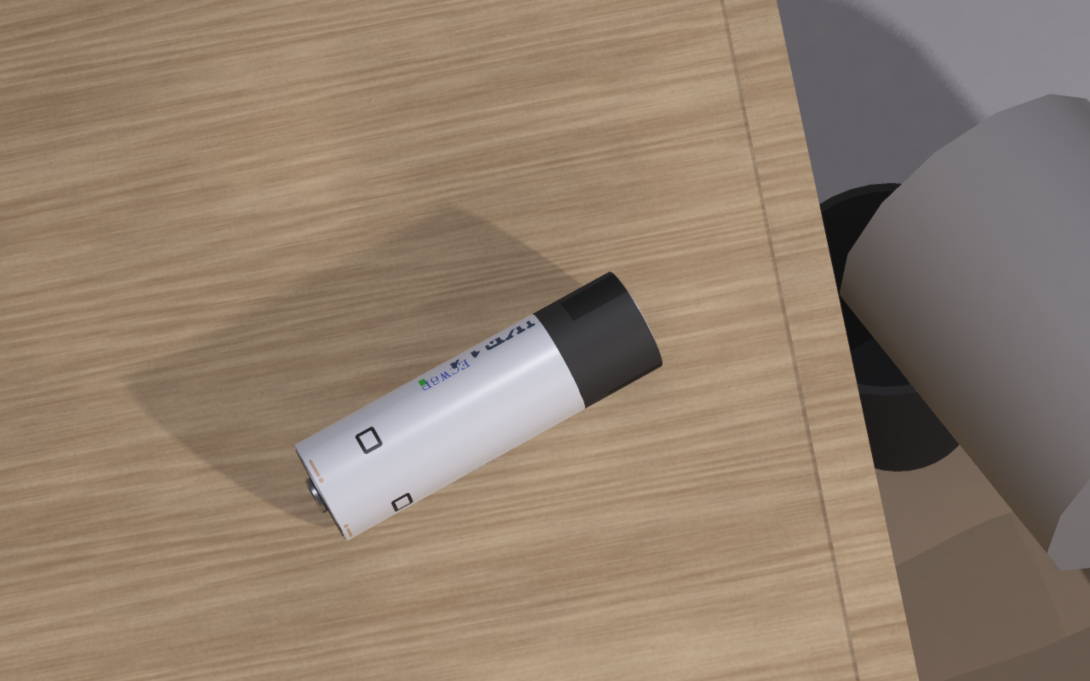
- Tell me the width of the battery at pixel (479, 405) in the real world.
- 0.8 in
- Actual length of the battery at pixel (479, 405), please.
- 2.8 in
